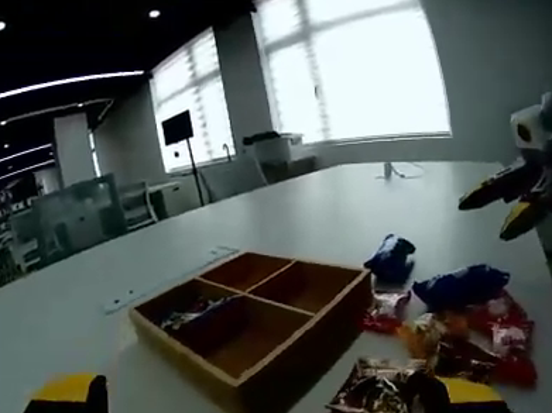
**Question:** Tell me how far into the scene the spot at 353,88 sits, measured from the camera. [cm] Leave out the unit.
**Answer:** 242

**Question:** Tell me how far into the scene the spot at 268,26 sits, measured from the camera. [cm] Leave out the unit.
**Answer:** 273

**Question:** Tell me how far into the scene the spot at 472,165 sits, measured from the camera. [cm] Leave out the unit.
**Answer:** 135

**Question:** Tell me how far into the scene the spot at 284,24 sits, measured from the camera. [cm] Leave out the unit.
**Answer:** 262

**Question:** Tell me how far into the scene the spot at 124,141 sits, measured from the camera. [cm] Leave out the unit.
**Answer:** 506

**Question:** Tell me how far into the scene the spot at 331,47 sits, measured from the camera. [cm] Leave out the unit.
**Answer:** 242

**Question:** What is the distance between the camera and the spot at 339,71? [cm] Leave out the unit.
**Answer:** 244

